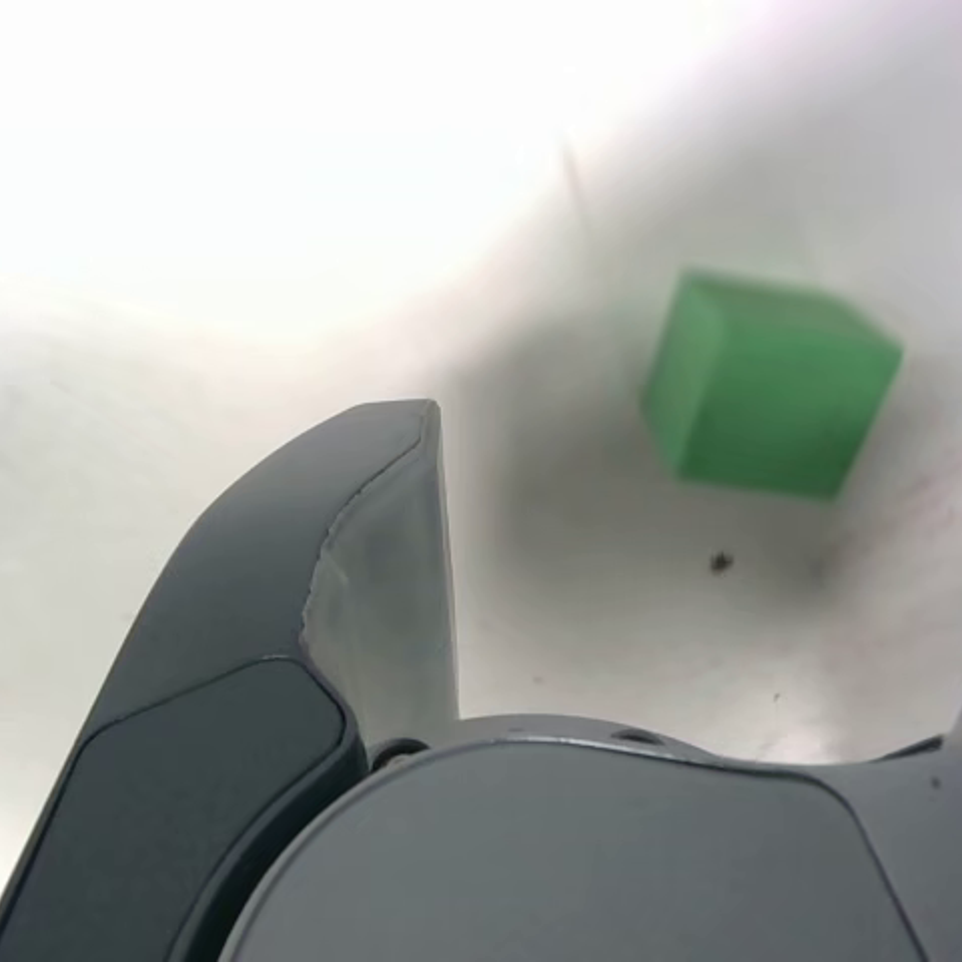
the green cube aperture needed (meters): 0.05
